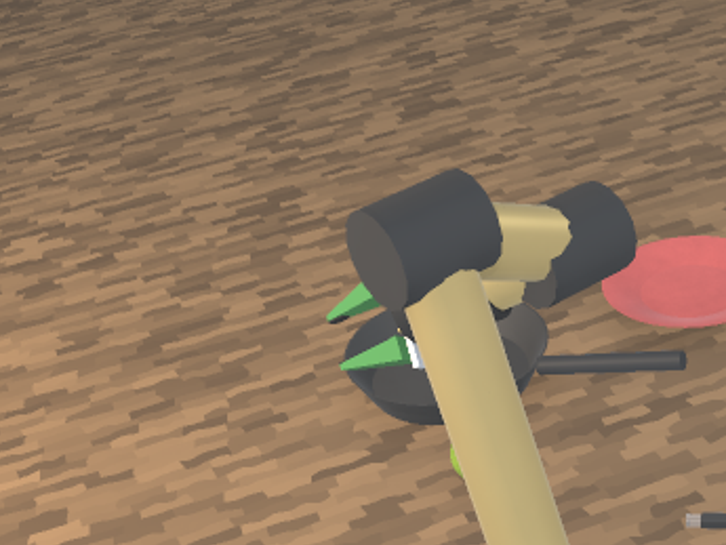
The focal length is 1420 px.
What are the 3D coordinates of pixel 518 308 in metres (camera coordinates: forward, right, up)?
(1.699, 0.187, -0.043)

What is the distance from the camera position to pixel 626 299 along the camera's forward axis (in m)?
1.726

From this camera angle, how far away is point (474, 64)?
8.189ft

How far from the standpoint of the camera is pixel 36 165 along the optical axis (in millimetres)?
2410

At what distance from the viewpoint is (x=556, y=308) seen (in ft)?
5.771

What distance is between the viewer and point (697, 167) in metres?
2.025

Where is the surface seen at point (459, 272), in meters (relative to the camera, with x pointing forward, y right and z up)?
(1.000, 0.068, 0.000)

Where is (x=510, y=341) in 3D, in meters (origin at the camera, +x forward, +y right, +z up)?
(1.703, 0.178, -0.084)

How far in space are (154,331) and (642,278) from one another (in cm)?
63.3

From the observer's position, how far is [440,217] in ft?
3.233

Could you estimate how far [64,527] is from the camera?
1.545m

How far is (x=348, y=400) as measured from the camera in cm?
166.0

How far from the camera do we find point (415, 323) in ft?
3.337
